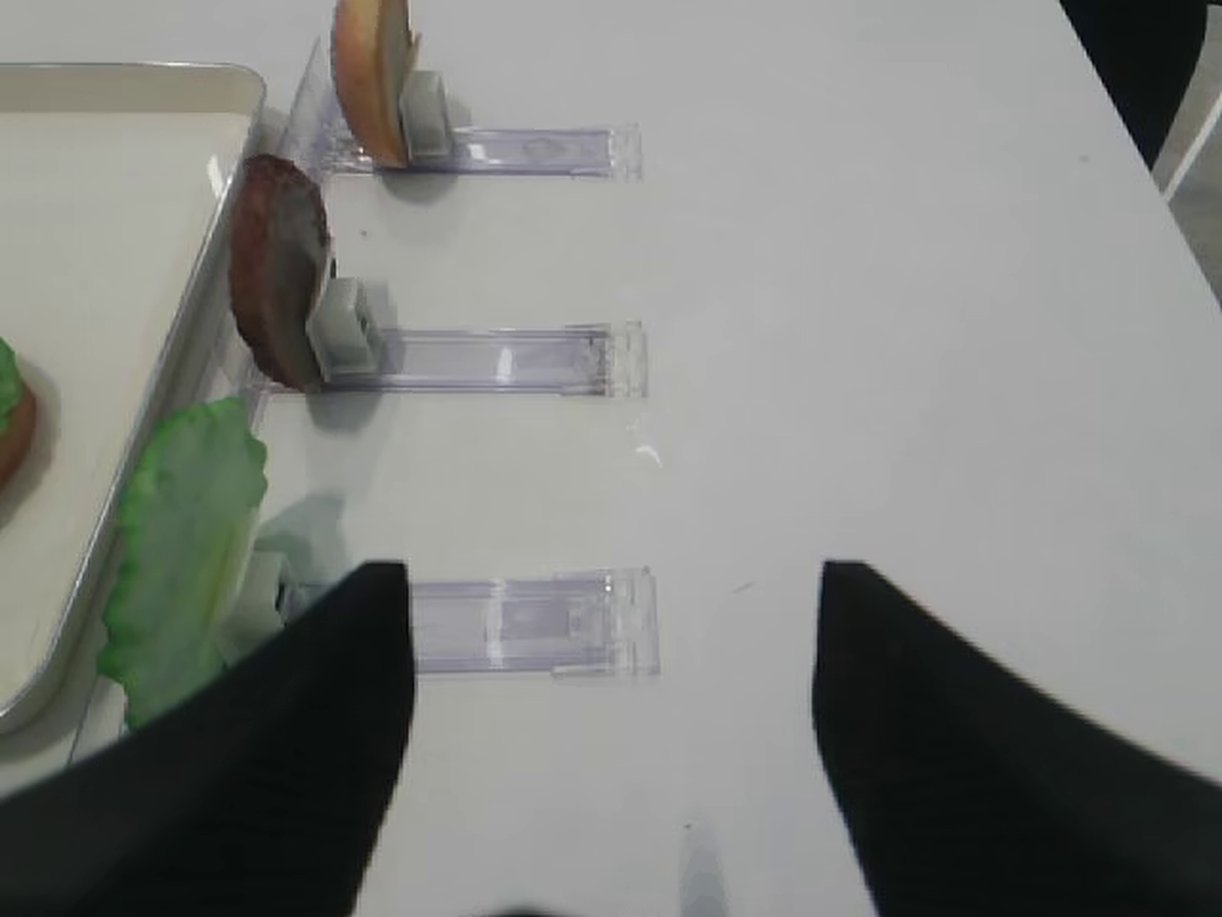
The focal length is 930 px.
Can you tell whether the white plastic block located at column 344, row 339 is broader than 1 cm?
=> yes
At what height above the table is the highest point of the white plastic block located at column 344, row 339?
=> 4.3 cm
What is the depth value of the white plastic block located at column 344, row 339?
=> 38.7 cm
